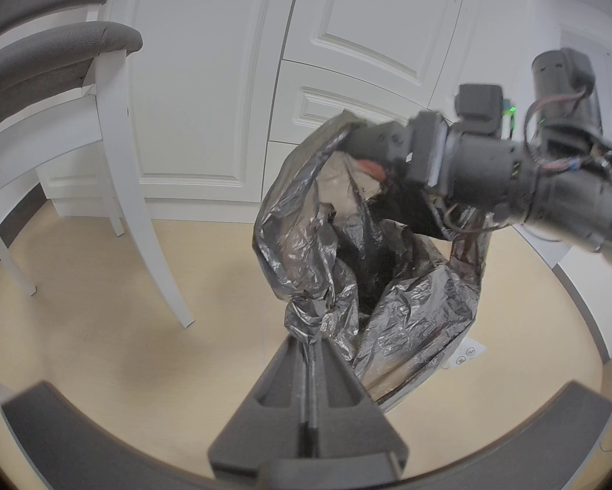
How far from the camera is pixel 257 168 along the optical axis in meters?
0.456

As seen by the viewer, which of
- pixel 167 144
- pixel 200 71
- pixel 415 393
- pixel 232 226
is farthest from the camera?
pixel 232 226

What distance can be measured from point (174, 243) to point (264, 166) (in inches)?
12.59

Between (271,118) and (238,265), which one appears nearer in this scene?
(271,118)

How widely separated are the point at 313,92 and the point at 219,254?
0.449m

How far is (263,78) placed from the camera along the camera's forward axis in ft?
1.010

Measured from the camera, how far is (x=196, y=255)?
45.6cm

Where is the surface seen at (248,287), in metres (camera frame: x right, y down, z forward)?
(-0.133, 0.098, 0.432)

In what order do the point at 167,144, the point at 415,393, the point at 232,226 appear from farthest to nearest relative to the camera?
the point at 232,226 → the point at 167,144 → the point at 415,393

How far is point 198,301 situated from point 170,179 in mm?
320

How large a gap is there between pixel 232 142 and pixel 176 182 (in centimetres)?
18.9

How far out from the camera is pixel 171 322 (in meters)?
0.326

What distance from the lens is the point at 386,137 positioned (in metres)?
0.109

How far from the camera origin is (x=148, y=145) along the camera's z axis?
13.62 inches

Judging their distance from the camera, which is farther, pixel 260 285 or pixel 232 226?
pixel 232 226

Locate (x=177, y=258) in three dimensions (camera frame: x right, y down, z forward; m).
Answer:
(-0.327, 0.037, 0.436)

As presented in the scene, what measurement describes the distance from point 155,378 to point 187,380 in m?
0.061

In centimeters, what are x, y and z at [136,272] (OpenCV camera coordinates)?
(-40.9, 7.3, 37.2)

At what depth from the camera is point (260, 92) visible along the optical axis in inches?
12.92

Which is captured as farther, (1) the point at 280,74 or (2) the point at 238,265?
(2) the point at 238,265

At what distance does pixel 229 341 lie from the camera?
1.101 ft

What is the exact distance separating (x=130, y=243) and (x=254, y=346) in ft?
1.437

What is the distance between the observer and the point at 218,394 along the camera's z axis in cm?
26.1
